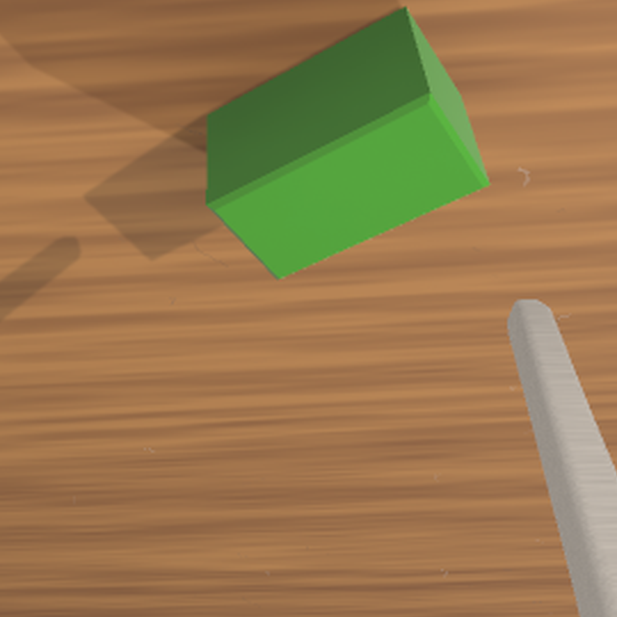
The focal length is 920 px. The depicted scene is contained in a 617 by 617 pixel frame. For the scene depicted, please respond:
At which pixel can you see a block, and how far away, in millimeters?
(341,149), 193 millimeters

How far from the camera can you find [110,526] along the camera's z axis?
0.385 m

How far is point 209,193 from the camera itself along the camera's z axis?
0.206 m

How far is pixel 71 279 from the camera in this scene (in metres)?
0.270

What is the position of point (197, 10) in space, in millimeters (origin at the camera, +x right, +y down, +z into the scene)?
(-26, -69, 204)

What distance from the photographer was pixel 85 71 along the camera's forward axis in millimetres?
214

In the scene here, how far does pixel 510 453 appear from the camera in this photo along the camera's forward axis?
35.8 centimetres

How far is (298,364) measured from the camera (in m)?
0.309

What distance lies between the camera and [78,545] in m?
0.395

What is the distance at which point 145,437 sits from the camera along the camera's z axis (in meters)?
0.336
